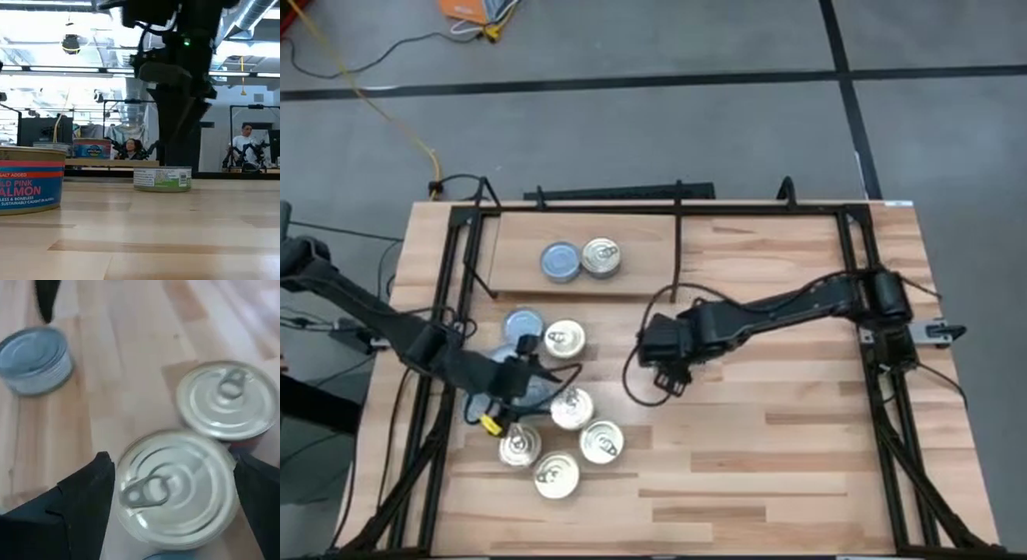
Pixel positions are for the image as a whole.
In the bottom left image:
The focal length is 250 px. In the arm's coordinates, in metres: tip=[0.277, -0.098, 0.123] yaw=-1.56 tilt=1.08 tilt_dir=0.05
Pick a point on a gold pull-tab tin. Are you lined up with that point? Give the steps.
Gold pull-tab tin: pixel (175, 486)
Going straight down, the gripper lands at: (174, 522)
Error right in the picture ≈ 0.001 m
Error up in the picture ≈ 0.024 m
Picture right, in the arm's axes = (cos(yaw), sin(yaw)) = (cos(-1.56), sin(-1.56)) = (0.011, -1.000)
Picture up, in the arm's axes = (-sin(yaw), cos(yaw)) = (1.000, 0.011)
Move = error right × picture right + error up × picture up = 0.001 × (0.011, -1.000) + 0.024 × (1.000, 0.011) = (0.024, -0.001) m
Target = tip + move = (0.277, -0.098) + (0.024, -0.001) = (0.301, -0.099) m
Length of the move = √(0.024² + (-0.001)²) = 0.024 m
Lined up (within 0.02 m)? 0.024 ≥ 0.02, so no
